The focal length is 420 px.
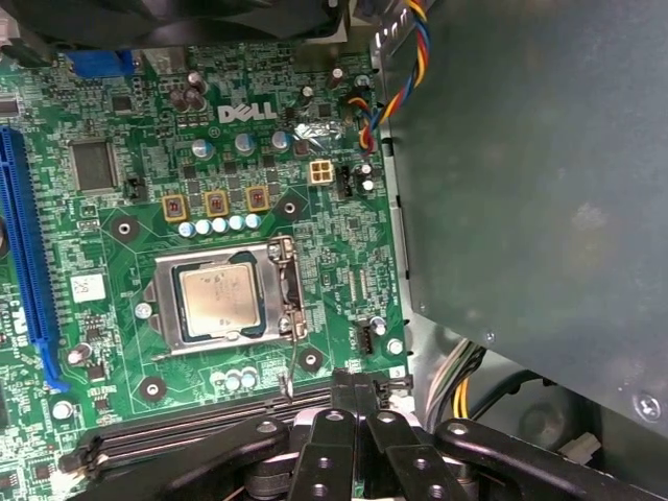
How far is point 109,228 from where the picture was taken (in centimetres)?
18.5

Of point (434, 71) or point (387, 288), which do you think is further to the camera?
point (387, 288)

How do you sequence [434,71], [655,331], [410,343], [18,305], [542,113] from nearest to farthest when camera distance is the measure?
[655,331] → [542,113] → [434,71] → [18,305] → [410,343]

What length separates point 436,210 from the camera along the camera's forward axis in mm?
178

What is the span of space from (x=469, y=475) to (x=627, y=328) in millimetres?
50

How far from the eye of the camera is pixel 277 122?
19.6cm

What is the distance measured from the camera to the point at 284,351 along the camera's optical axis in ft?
0.667

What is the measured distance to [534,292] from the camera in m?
0.121

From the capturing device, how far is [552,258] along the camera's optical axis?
0.364 feet

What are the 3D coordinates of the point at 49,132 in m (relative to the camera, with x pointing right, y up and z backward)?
(-0.123, 0.055, -0.178)

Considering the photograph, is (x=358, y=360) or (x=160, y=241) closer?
(x=160, y=241)

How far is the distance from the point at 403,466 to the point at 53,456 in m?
0.180

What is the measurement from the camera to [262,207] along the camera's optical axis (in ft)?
0.626

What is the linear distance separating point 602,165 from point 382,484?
8.7cm

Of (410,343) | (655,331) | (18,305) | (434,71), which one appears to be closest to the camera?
(655,331)

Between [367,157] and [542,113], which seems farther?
[367,157]

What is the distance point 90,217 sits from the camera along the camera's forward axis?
18.4 cm

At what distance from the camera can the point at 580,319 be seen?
104 millimetres

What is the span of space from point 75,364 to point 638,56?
221 mm

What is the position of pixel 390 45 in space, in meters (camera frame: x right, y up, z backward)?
(0.028, 0.102, -0.196)

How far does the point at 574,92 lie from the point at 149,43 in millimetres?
130

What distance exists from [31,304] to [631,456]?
30.4cm

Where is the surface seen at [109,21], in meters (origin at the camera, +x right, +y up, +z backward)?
(-0.069, 0.074, -0.127)
